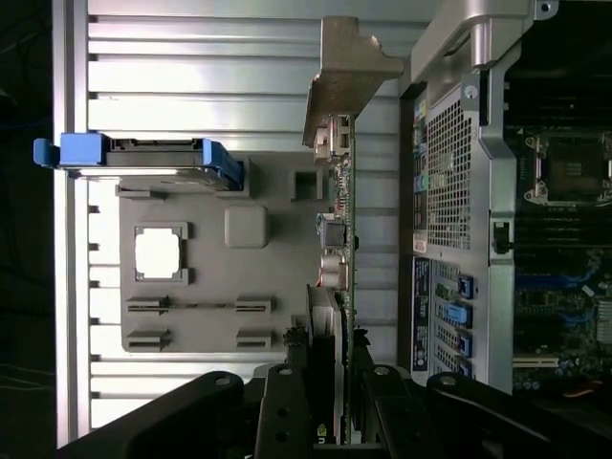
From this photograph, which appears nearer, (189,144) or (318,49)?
(189,144)

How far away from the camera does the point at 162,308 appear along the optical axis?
36.7 centimetres

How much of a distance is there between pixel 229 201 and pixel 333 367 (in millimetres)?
288

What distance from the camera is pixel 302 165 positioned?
394mm

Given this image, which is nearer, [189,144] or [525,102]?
[189,144]

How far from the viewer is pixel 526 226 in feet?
1.258

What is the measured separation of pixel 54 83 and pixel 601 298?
24.28 inches

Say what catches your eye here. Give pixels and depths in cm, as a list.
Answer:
- bent silver bracket [349,67]: 11.2 cm

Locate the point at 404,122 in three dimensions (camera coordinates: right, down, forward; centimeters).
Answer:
(10.0, -11.3, 38.1)

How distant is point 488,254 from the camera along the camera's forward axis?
23.6 centimetres

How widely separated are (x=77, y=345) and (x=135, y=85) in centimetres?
28.5

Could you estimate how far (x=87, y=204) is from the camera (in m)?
0.398

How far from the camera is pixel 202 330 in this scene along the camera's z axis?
39.4cm

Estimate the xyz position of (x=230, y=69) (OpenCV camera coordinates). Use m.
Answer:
(-0.078, -0.174, 0.395)

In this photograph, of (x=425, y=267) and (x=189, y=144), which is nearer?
(x=189, y=144)

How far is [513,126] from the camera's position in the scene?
38.1 cm

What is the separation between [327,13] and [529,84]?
22.0 cm

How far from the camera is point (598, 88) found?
0.380 metres
